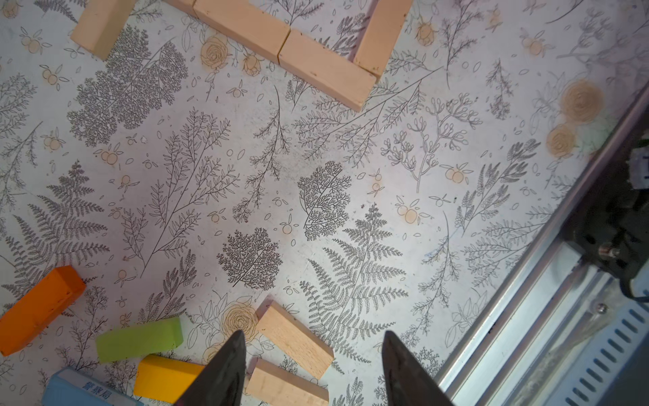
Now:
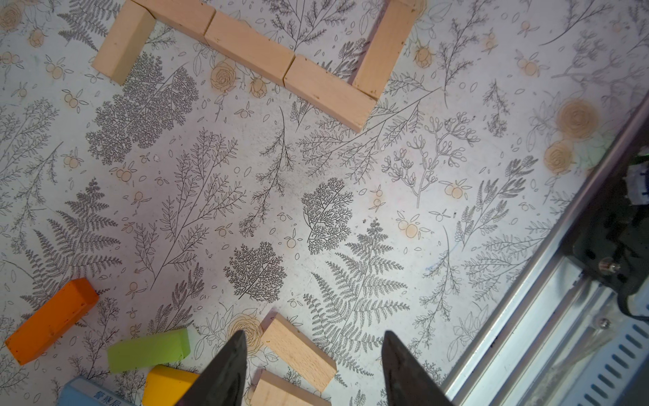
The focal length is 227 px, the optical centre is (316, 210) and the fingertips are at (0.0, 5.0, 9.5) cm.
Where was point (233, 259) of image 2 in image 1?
[227, 246]
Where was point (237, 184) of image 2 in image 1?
[230, 168]
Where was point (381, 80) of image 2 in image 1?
[383, 57]
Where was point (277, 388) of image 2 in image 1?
[273, 376]
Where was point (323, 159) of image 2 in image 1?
[321, 141]
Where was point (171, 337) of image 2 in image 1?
[162, 326]
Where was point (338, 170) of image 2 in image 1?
[335, 153]
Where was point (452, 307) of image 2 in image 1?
[451, 293]
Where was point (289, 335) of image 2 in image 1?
[285, 322]
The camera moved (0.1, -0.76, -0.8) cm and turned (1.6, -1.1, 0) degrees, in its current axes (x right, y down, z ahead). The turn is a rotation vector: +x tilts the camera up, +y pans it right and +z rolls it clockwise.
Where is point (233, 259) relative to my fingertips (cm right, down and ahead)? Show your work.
Match in image 1: (227, 246)
Lens distortion: small
With the camera's turn undone = (227, 246) rotated by (-1.6, 1.1, 0) degrees = (232, 252)
Disparity in y = 252 - 259 = -7 px, too small to triangulate
Depth by eye ≈ 23.0 cm
Right of the camera ≈ -8.3 cm
Down from the camera ≈ 4.6 cm
From the fingertips = (right, down, depth) - fingertips = (-8.3, 4.6, 23.0) - (0.0, 5.0, 9.5) = (-8.3, -0.4, 13.5) cm
Between the fingers? no
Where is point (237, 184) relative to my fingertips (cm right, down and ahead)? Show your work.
Match in image 1: (230, 168)
Lens distortion: small
With the camera's turn undone = (230, 168) rotated by (-1.6, 1.1, 0) degrees = (235, 175)
Disparity in y = 175 - 184 = -9 px, too small to triangulate
Depth by eye ≈ 23.2 cm
Right of the camera ≈ -8.0 cm
Down from the camera ≈ -2.5 cm
From the fingertips = (right, down, depth) - fingertips = (-8.0, -2.5, 23.2) - (0.0, 5.0, 9.5) = (-8.0, -7.5, 13.7) cm
Between the fingers? no
